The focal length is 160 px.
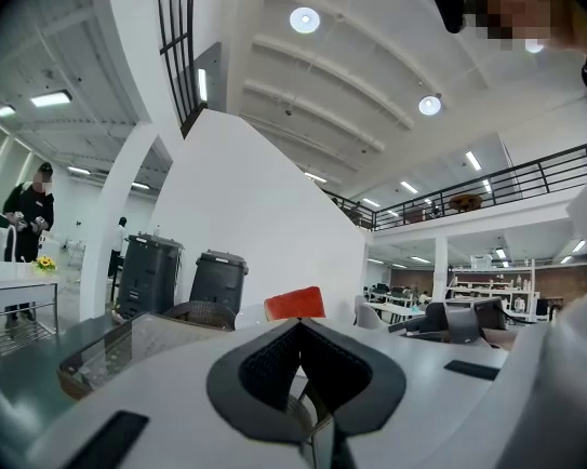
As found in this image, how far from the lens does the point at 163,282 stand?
1407mm

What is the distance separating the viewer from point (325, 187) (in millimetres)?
7537

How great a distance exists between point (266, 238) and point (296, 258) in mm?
591

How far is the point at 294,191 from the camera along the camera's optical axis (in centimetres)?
275.8

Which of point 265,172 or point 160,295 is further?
point 265,172

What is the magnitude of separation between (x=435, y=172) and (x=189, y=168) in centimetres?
706.7

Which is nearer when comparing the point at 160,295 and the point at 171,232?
the point at 160,295

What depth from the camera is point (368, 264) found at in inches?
280.44

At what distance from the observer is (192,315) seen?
962 millimetres

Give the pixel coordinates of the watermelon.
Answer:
[294, 304]

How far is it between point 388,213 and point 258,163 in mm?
4724

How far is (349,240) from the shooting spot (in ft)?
9.922

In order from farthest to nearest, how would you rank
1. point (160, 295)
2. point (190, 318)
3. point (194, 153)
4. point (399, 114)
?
point (399, 114) > point (194, 153) > point (160, 295) > point (190, 318)

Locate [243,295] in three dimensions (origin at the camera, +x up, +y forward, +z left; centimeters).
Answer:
(-89.7, 226.3, 73.6)

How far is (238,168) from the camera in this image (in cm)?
246.8

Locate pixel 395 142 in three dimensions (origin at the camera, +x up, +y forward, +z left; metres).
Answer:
(3.255, 4.712, -3.500)

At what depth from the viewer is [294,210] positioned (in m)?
2.711

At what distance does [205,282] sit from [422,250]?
621.6 cm
